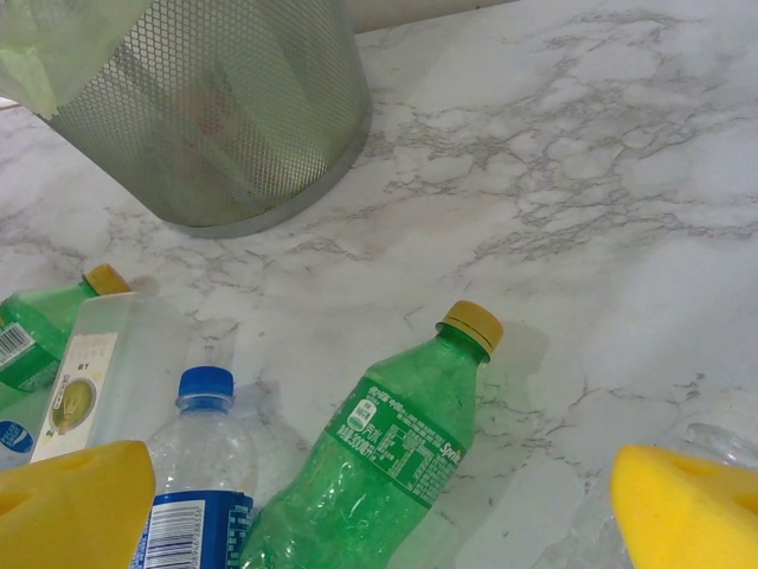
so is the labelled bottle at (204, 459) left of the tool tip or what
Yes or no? yes
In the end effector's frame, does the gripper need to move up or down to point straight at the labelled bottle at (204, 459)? down
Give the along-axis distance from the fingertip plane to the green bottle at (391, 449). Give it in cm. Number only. 7.9
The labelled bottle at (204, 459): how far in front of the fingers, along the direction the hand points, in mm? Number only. 101
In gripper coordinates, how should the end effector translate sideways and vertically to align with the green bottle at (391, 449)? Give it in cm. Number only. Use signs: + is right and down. 0.4, 7.1
